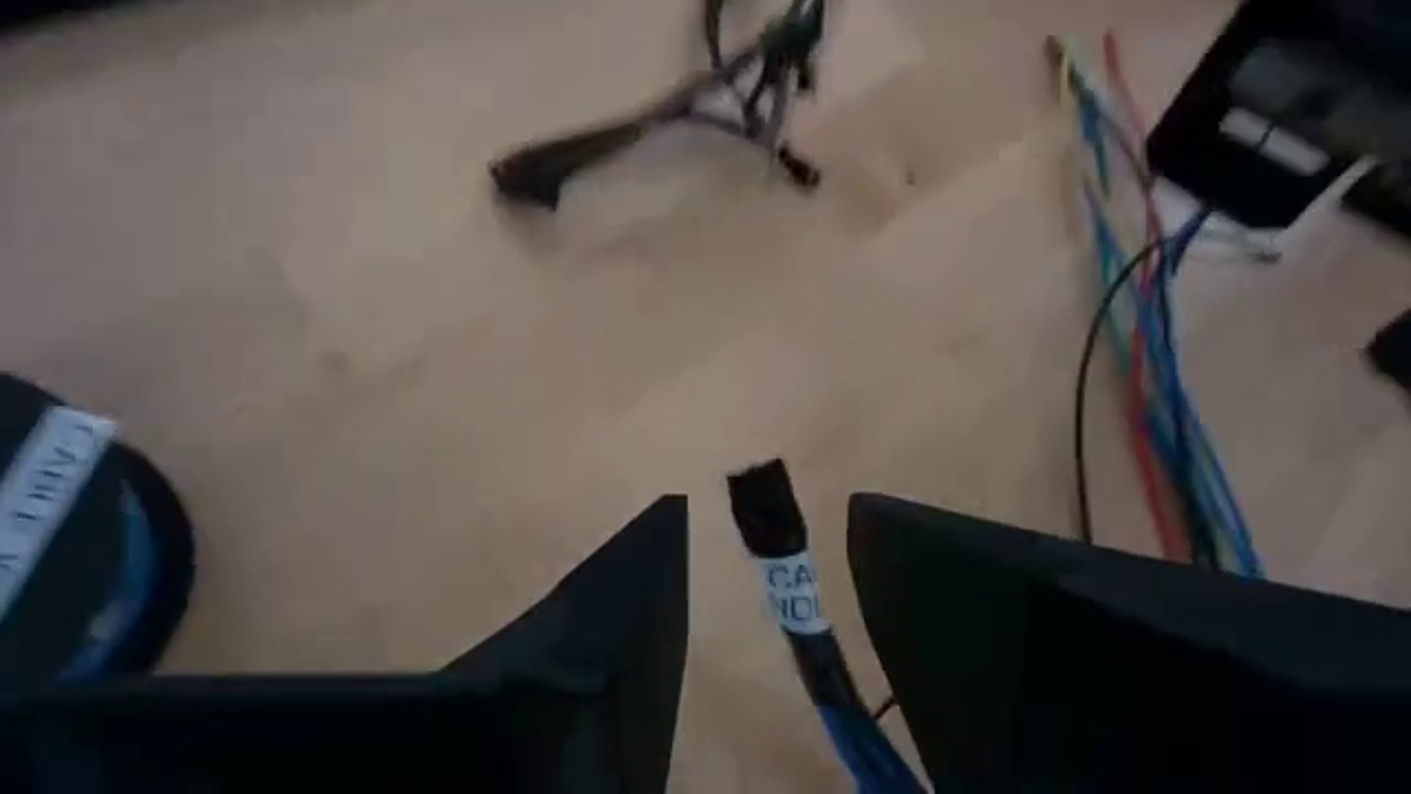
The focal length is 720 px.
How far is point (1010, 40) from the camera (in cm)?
29.4
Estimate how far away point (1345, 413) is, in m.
0.265
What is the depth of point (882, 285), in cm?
22.4
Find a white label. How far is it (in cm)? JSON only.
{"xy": [56, 459], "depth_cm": 11.7}
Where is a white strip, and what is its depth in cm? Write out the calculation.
Location: (1286, 146)
Edge pixels: (1225, 117), (1322, 168)
Size in pixels = sqrt((1322 - 1225)^2 + (168 - 117)^2) = 110 px
Physical size ≈ 2.3 cm
Depth = focal length * physical size / size in pixels = 720 * 2.3 / 110 = 15.1 cm
